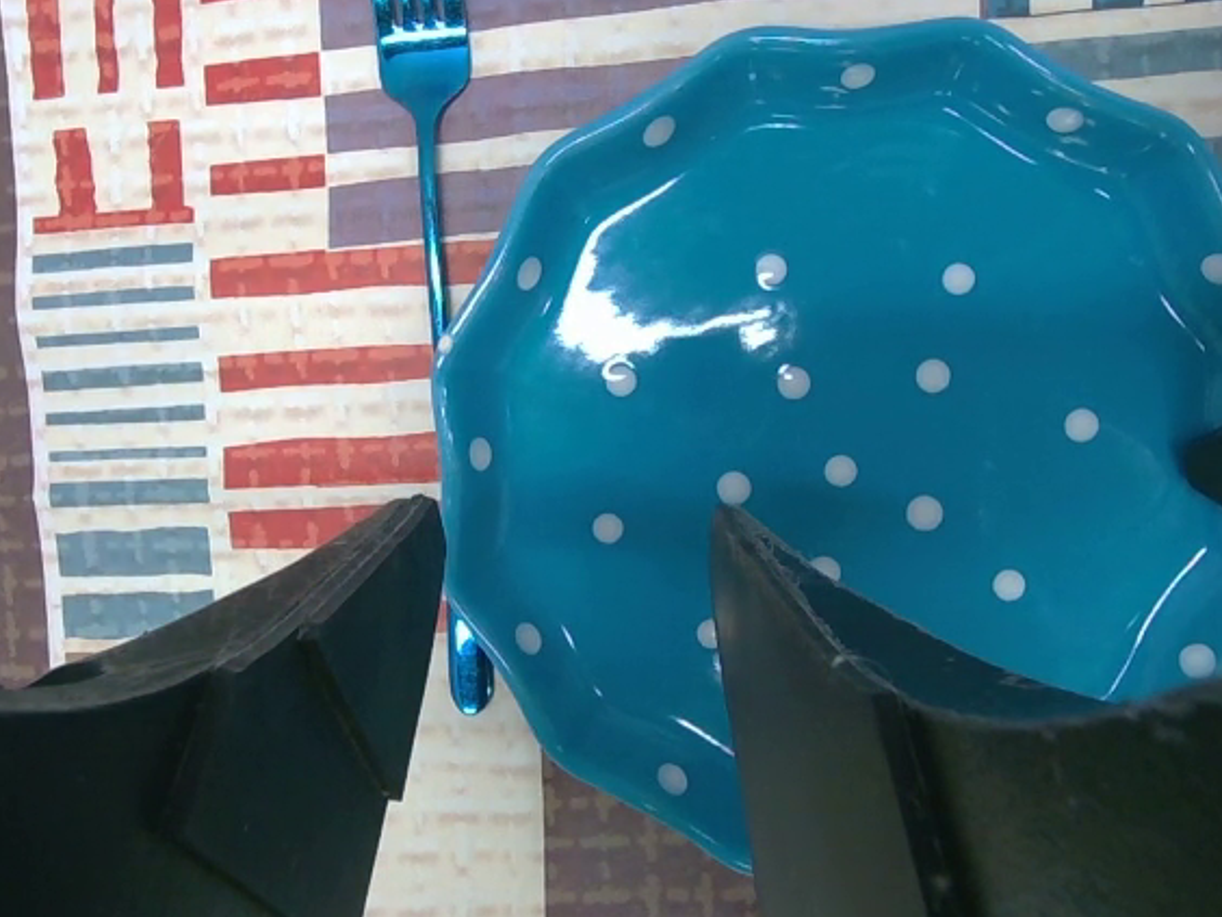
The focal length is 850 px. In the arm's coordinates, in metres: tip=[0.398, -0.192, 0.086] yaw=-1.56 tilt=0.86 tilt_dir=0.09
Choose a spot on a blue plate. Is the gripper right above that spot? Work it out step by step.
Blue plate: at (906, 293)
Going straight down, the gripper lands at: (596, 480)
Error right in the picture ≈ 0.073 m
Error up in the picture ≈ 0.045 m
Picture right, in the arm's axes = (cos(yaw), sin(yaw)) = (cos(-1.56), sin(-1.56)) = (0.011, -1.000)
Picture up, in the arm's axes = (-sin(yaw), cos(yaw)) = (1.000, 0.011)
Move = error right × picture right + error up × picture up = 0.073 × (0.011, -1.000) + 0.045 × (1.000, 0.011) = (0.046, -0.073) m
New position = tip + move = (0.398, -0.192) + (0.046, -0.073) = (0.444, -0.265) m
Length of the move = √(0.046² + (-0.073)²) = 0.086 m
Lined up (within 0.02 m)? 0.086 ≥ 0.02, so no
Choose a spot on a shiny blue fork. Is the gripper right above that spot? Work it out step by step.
Shiny blue fork: at (419, 7)
Going straight down, the gripper lands at: (596, 480)
Error right in the picture ≈ -0.045 m
Error up in the picture ≈ 0.117 m
Picture right, in the arm's axes = (cos(yaw), sin(yaw)) = (cos(-1.56), sin(-1.56)) = (0.011, -1.000)
Picture up, in the arm's axes = (-sin(yaw), cos(yaw)) = (1.000, 0.011)
Move = error right × picture right + error up × picture up = -0.045 × (0.011, -1.000) + 0.117 × (1.000, 0.011) = (0.117, 0.046) m
New position = tip + move = (0.398, -0.192) + (0.117, 0.046) = (0.515, -0.146) m
Length of the move = √(0.117² + 0.046²) = 0.126 m
Lined up (within 0.02 m)? 0.126 ≥ 0.02, so no
